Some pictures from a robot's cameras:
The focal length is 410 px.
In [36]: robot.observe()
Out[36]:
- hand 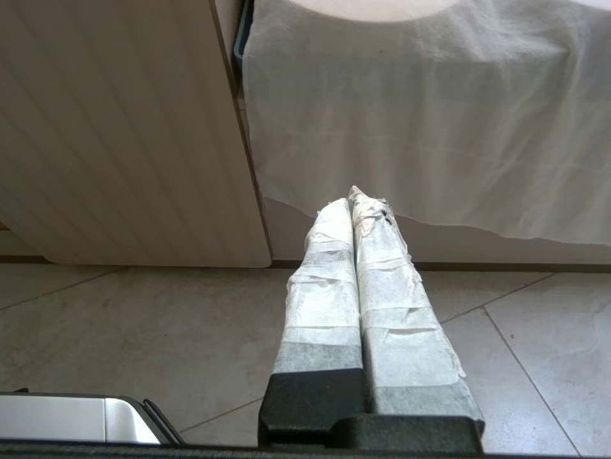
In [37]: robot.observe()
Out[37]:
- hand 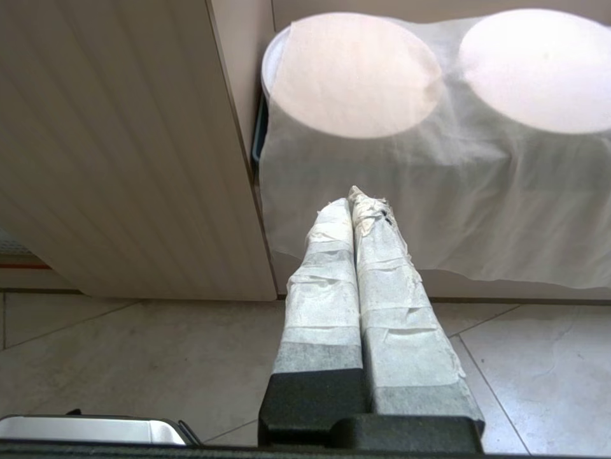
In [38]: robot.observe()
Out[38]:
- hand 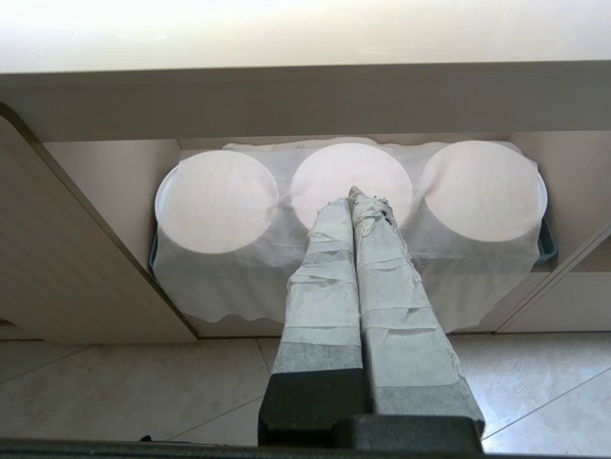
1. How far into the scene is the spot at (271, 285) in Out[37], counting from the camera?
0.779 meters
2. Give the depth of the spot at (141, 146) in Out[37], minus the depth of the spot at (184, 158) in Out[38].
-0.470 meters
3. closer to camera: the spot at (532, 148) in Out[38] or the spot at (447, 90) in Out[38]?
the spot at (447, 90) in Out[38]
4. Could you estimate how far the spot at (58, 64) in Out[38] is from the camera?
0.388 meters
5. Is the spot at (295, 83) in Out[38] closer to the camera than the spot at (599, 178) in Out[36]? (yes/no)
yes
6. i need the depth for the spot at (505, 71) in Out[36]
0.385 meters
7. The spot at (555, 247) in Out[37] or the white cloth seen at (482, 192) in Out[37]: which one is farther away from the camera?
the spot at (555, 247) in Out[37]
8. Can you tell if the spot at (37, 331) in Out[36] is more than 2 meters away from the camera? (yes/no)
no
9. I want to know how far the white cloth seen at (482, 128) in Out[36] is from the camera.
0.432 meters
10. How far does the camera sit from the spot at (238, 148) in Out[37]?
0.468 meters
